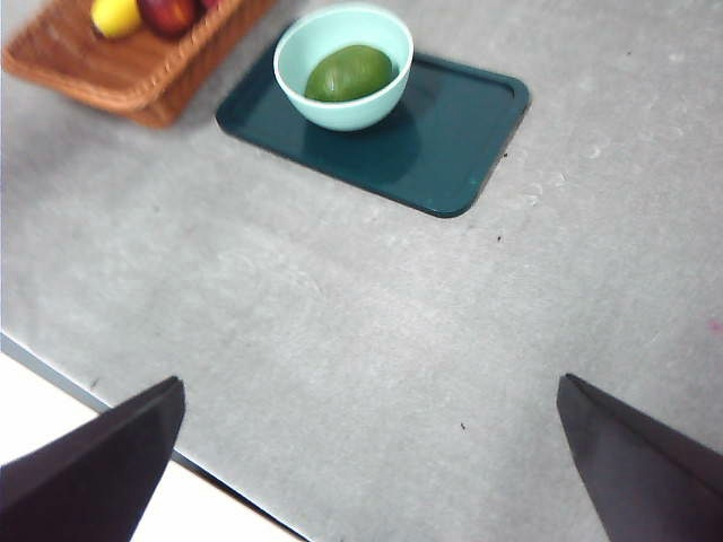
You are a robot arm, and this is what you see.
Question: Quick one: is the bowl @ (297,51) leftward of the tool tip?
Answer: Yes

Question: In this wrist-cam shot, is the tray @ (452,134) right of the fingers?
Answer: Yes

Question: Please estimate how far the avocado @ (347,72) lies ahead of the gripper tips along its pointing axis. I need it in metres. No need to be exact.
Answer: Around 0.36 metres

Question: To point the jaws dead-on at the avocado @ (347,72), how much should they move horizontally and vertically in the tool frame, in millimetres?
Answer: 20 millimetres to the left / 71 millimetres up

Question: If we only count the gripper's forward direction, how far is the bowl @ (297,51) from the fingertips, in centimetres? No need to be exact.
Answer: Around 39 centimetres

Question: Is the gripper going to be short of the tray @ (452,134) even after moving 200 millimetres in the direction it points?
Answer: Yes

